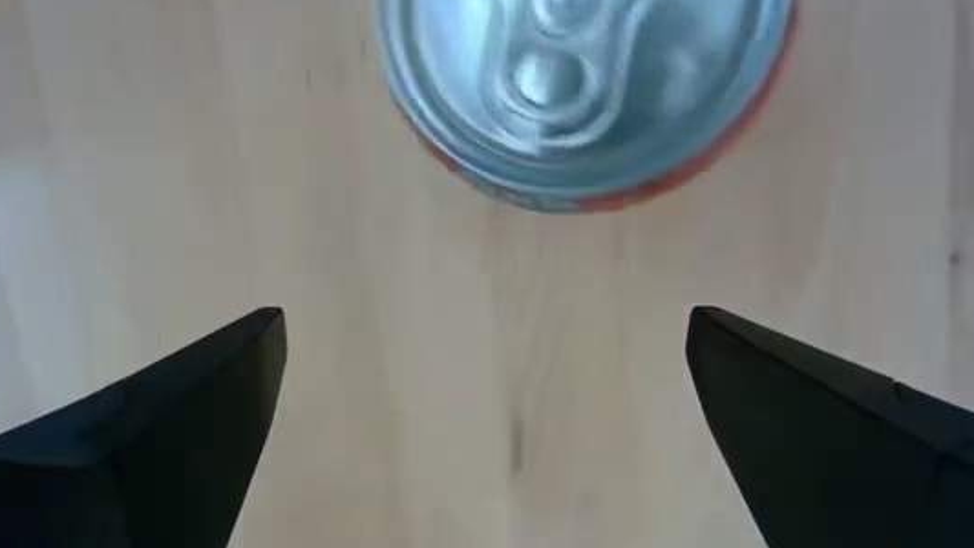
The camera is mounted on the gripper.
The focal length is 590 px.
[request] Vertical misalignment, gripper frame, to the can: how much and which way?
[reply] up by 0.056 metres
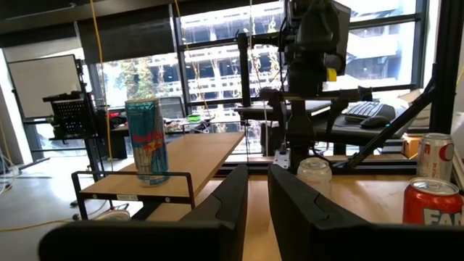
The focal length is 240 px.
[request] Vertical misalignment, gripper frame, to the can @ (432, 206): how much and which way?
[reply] down by 0.147 metres
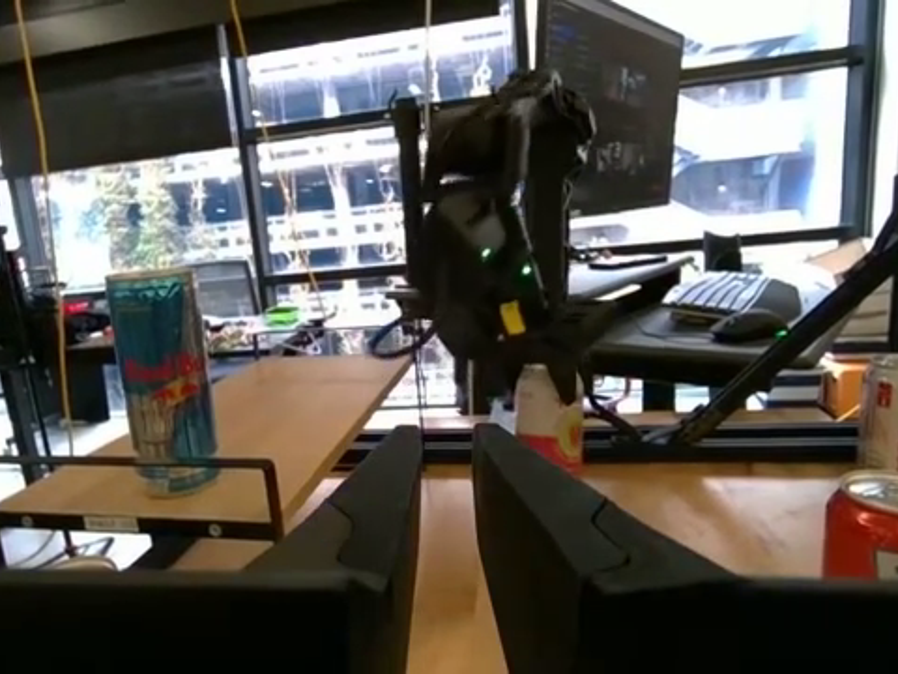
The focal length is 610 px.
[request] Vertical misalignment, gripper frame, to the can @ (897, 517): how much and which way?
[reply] down by 0.142 metres
